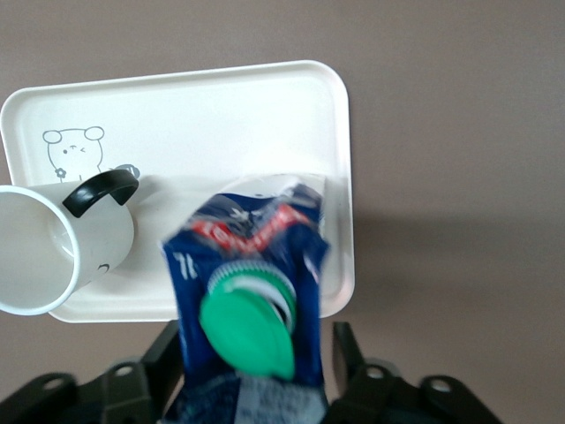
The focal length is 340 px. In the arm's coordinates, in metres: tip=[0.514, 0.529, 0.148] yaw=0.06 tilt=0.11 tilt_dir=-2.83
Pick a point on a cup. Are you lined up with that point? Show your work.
Cup: pixel (52, 252)
Going straight down, the gripper lands at: (262, 337)
Offset right in the picture ~ -0.214 m
Offset up in the picture ~ 0.007 m
Picture right, in the arm's axes = (cos(yaw), sin(yaw)) = (cos(0.06), sin(0.06)) = (0.998, 0.060)
Picture up, in the arm's axes = (-sin(yaw), cos(yaw)) = (-0.060, 0.998)
Move = offset right * picture right + offset up * picture up = -0.214 * (0.998, 0.060) + 0.007 * (-0.060, 0.998) = (-0.214, -0.006) m
New position = tip + move = (0.514, 0.529) + (-0.214, -0.006) = (0.300, 0.523) m
Length of the move = sqrt((-0.214)**2 + (-0.006)**2) = 0.214 m
Lined up (within 0.02 m)? 0.214 >= 0.02, so no
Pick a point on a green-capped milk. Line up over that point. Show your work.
Green-capped milk: pixel (248, 255)
Going straight down, the gripper lands at: (262, 337)
Offset right in the picture ~ 0.005 m, after correcting for the viewing angle (in raw pixels, the point is left of the landing spot)
Offset up in the picture ~ 0.054 m
Picture right, in the arm's axes = (cos(yaw), sin(yaw)) = (cos(0.06), sin(0.06)) = (0.998, 0.060)
Picture up, in the arm's axes = (-sin(yaw), cos(yaw)) = (-0.060, 0.998)
Move = offset right * picture right + offset up * picture up = 0.005 * (0.998, 0.060) + 0.054 * (-0.060, 0.998) = (0.002, 0.054) m
New position = tip + move = (0.514, 0.529) + (0.002, 0.054) = (0.516, 0.583) m
Length of the move = sqrt(0.002**2 + 0.054**2) = 0.054 m
Lined up before the move (within 0.02 m)? 0.054 >= 0.02, so no
